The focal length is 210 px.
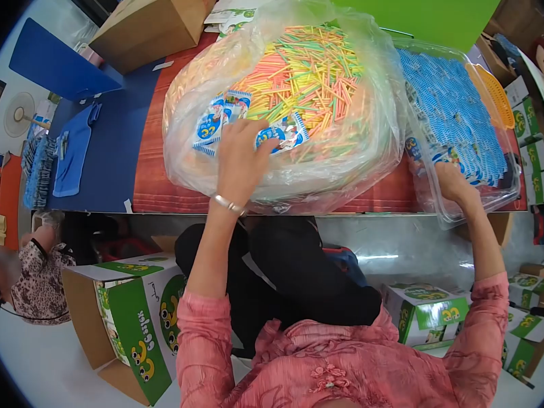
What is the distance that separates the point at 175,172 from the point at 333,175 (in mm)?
271

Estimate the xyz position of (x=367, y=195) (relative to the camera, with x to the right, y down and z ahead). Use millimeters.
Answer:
(211, -19, 431)

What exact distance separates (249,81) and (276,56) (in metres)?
0.090

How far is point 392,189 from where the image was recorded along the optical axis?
426 millimetres

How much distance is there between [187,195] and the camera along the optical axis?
0.493 metres

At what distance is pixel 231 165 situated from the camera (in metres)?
0.275

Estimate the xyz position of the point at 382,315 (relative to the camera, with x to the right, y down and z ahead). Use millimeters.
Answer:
(247, 253, 380)

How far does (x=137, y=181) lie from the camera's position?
0.520 meters

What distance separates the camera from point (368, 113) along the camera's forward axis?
320 mm

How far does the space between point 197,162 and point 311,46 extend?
366 millimetres

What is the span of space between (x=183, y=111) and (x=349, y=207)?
374 millimetres

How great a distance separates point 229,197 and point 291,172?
0.108 m

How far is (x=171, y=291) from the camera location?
0.452m

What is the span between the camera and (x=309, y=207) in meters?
0.388

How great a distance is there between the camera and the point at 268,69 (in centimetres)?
35.9

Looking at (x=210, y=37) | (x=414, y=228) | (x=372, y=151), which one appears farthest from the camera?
(x=414, y=228)

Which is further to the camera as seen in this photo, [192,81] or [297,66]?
[192,81]

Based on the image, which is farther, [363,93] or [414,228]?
[414,228]

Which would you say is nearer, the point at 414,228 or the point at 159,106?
the point at 159,106

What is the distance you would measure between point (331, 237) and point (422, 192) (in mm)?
634

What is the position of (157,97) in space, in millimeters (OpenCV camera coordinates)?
(-373, -339, 540)

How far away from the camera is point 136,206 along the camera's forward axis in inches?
20.21

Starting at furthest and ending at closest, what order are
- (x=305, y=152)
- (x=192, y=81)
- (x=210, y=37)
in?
(x=210, y=37) > (x=192, y=81) > (x=305, y=152)
